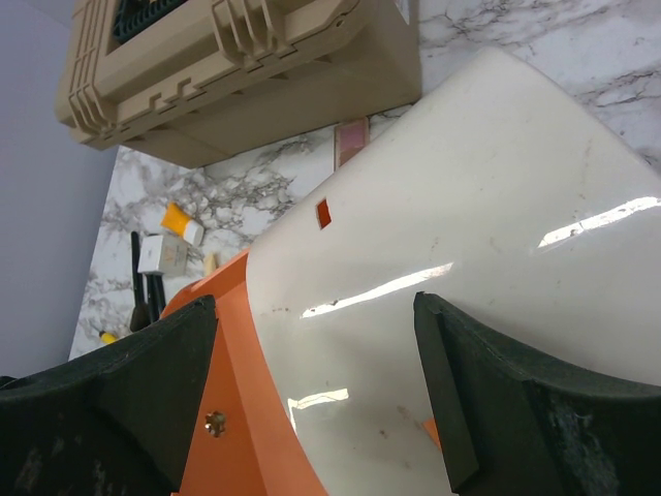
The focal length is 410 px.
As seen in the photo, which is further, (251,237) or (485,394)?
(251,237)

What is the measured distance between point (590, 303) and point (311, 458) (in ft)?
0.400

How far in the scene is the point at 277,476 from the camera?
0.264 metres

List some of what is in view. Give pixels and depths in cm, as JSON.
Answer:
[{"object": "cream shell", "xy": [464, 186], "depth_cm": 15.4}]

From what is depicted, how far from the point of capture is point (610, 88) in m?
0.355

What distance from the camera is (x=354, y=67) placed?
15.41 inches

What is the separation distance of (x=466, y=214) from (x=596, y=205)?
41 millimetres

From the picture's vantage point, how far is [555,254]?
0.131 metres

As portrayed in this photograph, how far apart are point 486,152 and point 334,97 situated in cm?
33.0

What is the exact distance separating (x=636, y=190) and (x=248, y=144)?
52.5cm

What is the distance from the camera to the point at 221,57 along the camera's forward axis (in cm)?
36.8

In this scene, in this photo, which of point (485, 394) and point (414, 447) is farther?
point (414, 447)

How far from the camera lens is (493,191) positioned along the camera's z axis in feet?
0.480

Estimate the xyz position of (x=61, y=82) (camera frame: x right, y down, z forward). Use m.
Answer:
(-0.343, -0.212, 0.503)

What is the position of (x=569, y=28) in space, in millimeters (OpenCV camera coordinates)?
(227, -214, 384)

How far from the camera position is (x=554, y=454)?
0.060 metres

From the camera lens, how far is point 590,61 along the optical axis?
0.369 m

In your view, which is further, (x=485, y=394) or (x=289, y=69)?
(x=289, y=69)
